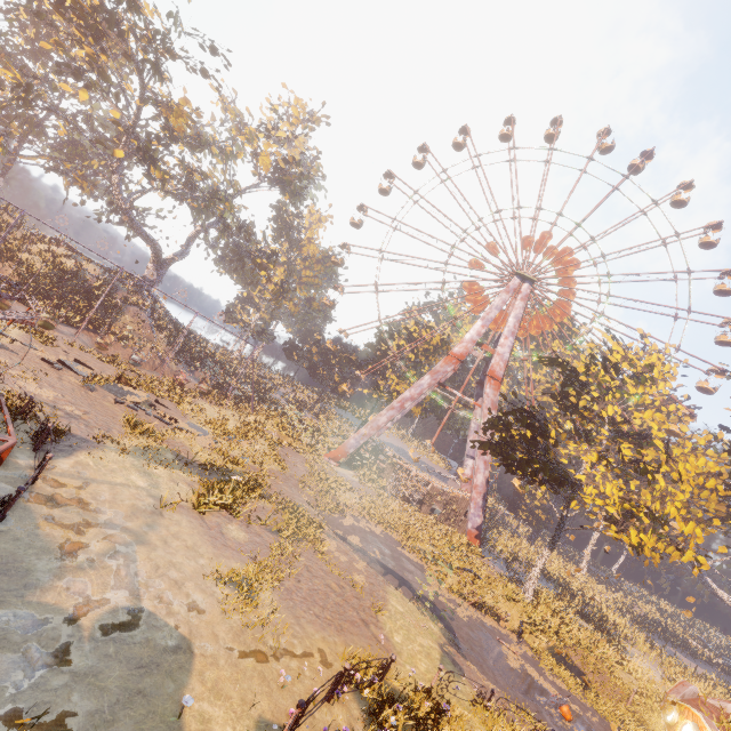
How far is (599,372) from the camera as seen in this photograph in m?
25.5

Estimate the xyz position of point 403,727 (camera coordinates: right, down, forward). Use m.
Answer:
(0.96, 9.06, 9.16)

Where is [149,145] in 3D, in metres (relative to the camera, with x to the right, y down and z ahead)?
(-16.88, -17.14, 28.50)

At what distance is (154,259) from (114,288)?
692 centimetres

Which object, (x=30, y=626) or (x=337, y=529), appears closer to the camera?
(x=30, y=626)

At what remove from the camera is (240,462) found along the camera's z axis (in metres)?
19.8

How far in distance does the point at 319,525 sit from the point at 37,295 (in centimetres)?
2787

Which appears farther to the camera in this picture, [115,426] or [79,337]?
[79,337]

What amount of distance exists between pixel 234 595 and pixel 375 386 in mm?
39643

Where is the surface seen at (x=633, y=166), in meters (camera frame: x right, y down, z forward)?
(30.87, -22.97, 42.12)

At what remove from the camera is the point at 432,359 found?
173ft

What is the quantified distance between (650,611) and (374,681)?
69.8 metres

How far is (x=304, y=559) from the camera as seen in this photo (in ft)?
45.9

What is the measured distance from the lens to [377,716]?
29.5 ft

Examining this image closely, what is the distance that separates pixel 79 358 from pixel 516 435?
2893 cm

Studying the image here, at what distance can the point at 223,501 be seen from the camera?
13680 mm

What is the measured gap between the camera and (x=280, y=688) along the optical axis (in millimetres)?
8227

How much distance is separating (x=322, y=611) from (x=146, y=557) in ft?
18.7

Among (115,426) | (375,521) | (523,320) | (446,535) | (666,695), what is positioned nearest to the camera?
(666,695)

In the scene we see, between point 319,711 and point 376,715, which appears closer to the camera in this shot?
point 319,711

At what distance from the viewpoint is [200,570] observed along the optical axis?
10.4 metres

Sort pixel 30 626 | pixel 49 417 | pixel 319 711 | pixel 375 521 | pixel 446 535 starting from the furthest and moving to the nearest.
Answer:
pixel 446 535, pixel 375 521, pixel 49 417, pixel 319 711, pixel 30 626

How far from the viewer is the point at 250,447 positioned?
2412 centimetres
